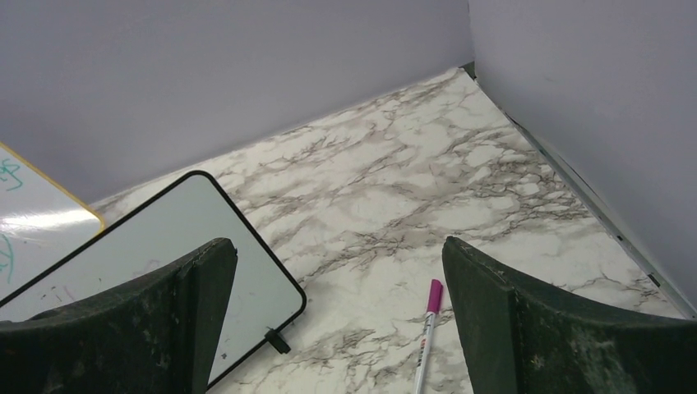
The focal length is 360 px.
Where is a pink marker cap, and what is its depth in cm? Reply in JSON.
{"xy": [436, 286], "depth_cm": 42.0}
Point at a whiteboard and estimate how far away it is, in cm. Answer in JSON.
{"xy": [49, 223], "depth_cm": 66.3}
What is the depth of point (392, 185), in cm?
56.9
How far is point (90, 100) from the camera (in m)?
0.69
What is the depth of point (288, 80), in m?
0.72
